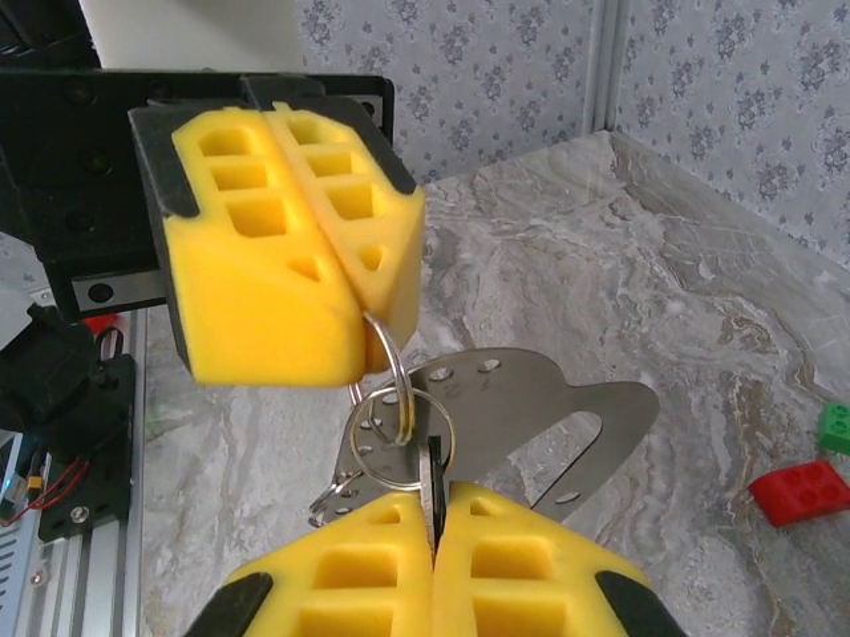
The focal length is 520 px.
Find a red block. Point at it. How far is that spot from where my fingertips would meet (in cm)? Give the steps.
Where the fingertips would meet: pixel (432, 515), depth ≈ 9.3 cm
Red block: pixel (804, 491), depth ≈ 36.3 cm
Ahead = object depth - fingertip depth = 36.3 - 9.3 = 27.0 cm
Right of the fingertips ≈ 26.6 cm
Down from the fingertips ≈ 8.7 cm
Total distance = sqrt(ahead^2 + right^2 + down^2) = sqrt(27.0^2 + 26.6^2 + 8.7^2) = 38.9 cm
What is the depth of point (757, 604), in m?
0.336
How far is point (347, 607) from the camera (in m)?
0.058
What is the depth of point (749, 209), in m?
0.646
